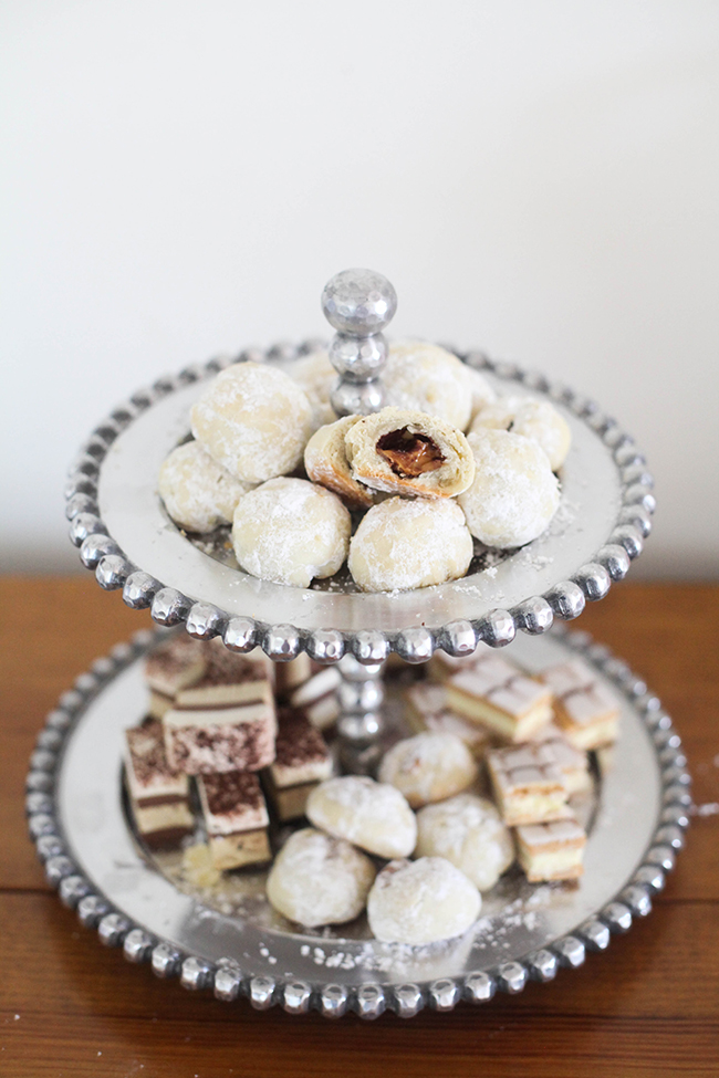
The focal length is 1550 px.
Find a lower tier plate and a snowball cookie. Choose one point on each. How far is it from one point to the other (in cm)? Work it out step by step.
Lower tier plate: pixel (347, 956), depth ≈ 61.1 cm
Snowball cookie: pixel (409, 453), depth ≈ 55.9 cm
Offset across the image ≈ 19.7 cm
Depth offset = 61.1 - 55.9 = 5.2 cm
Total distance = √(offset across the image² + depth offset²) = √(19.7² + 5.2²) = 20.4 cm
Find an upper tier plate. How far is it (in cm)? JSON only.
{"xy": [337, 607], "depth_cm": 55.2}
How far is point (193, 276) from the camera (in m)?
0.803
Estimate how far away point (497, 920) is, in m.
0.627
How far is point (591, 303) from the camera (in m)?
0.806
